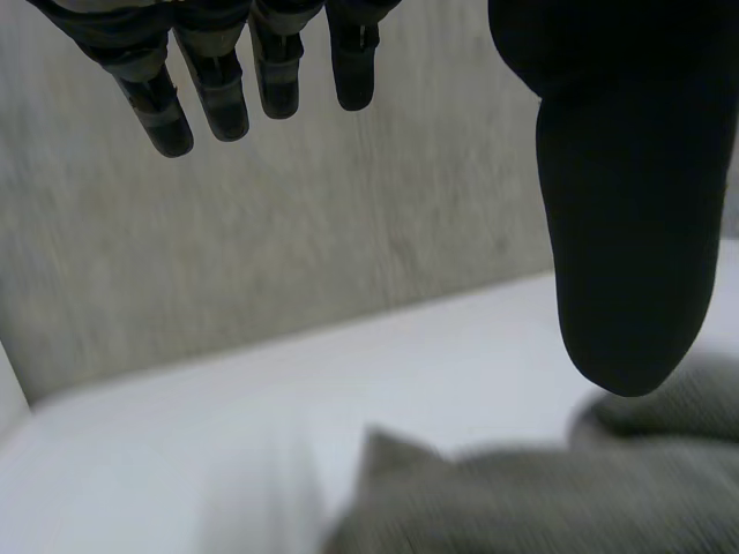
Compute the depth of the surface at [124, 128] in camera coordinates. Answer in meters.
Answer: ~0.611 meters
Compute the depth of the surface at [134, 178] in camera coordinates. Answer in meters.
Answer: ~0.629 meters
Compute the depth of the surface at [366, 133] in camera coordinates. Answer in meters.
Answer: ~0.693 meters
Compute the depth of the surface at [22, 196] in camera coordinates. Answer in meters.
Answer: ~0.601 meters
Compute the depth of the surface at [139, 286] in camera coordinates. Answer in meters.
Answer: ~0.667 meters
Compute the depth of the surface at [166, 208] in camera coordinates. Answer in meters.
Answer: ~0.650 meters
